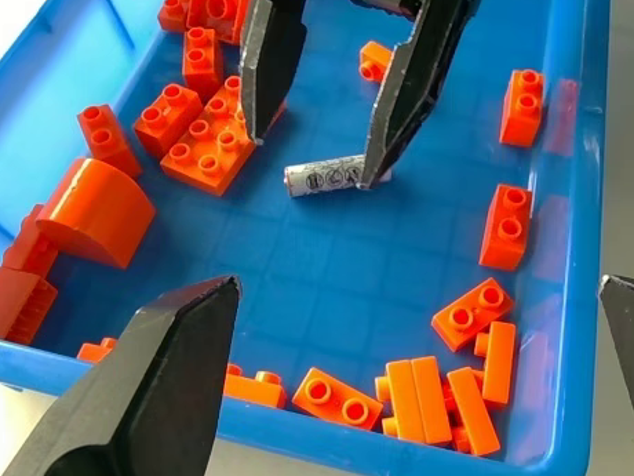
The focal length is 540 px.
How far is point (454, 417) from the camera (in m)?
0.190
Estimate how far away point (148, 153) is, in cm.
24.9
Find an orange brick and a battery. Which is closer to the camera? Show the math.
Orange brick: pixel (327, 398), depth ~ 18.6 cm
Battery: pixel (339, 173), depth ~ 22.9 cm
Compare the depths: 18.6 < 22.9
Closer to the camera: orange brick
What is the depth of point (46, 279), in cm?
21.5
